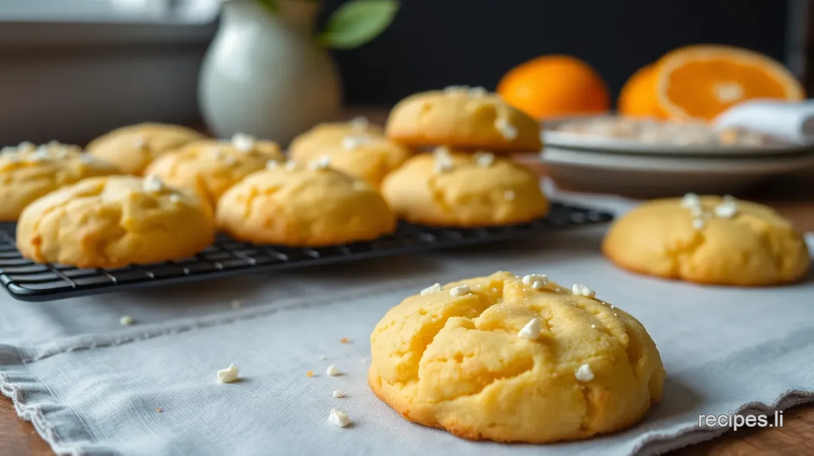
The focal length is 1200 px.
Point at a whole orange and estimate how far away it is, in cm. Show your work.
Position in the image: (555, 88)
Edges: (497, 84), (608, 92)
Span in the image = sqrt((608 - 497)^2 + (92 - 84)^2) = 111 px
True span: about 6.5 cm
Depth = focal length * true span / span in the image = 1200 * 6.5 / 111 = 70.3 cm
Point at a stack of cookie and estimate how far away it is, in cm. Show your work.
Position in the image: (462, 161)
Edges: (388, 125), (547, 200)
Span in the image = sqrt((547 - 388)^2 + (200 - 125)^2) = 176 px
True span: about 7.2 cm
Depth = focal length * true span / span in the image = 1200 * 7.2 / 176 = 49.1 cm
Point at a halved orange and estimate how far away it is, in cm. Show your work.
Position in the image: (718, 81)
Edges: (655, 84), (795, 77)
Span in the image = sqrt((795 - 655)^2 + (84 - 77)^2) = 140 px
True span: about 7.5 cm
Depth = focal length * true span / span in the image = 1200 * 7.5 / 140 = 64.3 cm
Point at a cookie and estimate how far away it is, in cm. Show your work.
Position in the image: (515, 360)
Edges: (370, 347), (664, 372)
Span in the image = sqrt((664 - 370)^2 + (372 - 347)^2) = 295 px
True span: about 8.6 cm
Depth = focal length * true span / span in the image = 1200 * 8.6 / 295 = 35.0 cm
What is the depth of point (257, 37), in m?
0.65
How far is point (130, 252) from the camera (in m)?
0.43
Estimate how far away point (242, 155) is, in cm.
51.7
